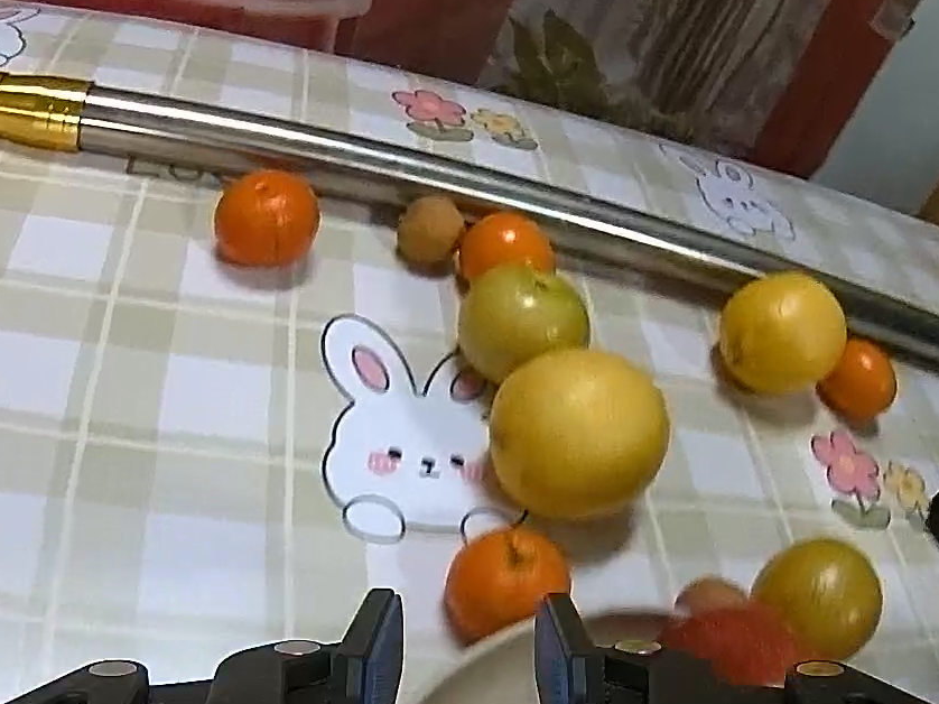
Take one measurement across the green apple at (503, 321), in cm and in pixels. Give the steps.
True size ≈ 4.6 cm
Edge pixels: (458, 341), (576, 290)
Size in the image = √((576 - 458)² + (341 - 290)²) = 129 px
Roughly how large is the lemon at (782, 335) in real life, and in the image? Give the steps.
True size ≈ 5.2 cm
Edge pixels: (765, 277), (798, 390)
Size in the image = √((798 - 765)² + (390 - 277)²) = 118 px
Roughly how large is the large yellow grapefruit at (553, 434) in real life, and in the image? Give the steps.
True size ≈ 5.7 cm
Edge pixels: (490, 434), (669, 434)
Size in the image = 669 - 490 = 179 px
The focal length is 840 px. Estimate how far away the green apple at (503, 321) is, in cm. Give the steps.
Distance from the camera = focal length · true size / size in the image = 840 · 4.6 / 129 = 30.0 cm
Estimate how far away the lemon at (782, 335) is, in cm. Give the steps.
Distance from the camera = focal length · true size / size in the image = 840 · 5.2 / 118 = 37.0 cm
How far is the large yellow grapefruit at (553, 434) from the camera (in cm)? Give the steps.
Distance from the camera = focal length · true size / size in the image = 840 · 5.7 / 179 = 26.7 cm
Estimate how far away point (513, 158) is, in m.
0.434
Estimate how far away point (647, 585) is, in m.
0.278
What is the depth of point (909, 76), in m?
0.989
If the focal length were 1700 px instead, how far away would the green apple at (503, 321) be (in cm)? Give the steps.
Distance from the camera = focal length · true size / size in the image = 1700 · 4.6 / 129 = 60.6 cm
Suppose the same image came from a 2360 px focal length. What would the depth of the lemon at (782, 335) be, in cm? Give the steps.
Distance from the camera = focal length · true size / size in the image = 2360 · 5.2 / 118 = 104.0 cm
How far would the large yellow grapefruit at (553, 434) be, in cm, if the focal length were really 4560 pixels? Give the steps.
Distance from the camera = focal length · true size / size in the image = 4560 · 5.7 / 179 = 145.2 cm
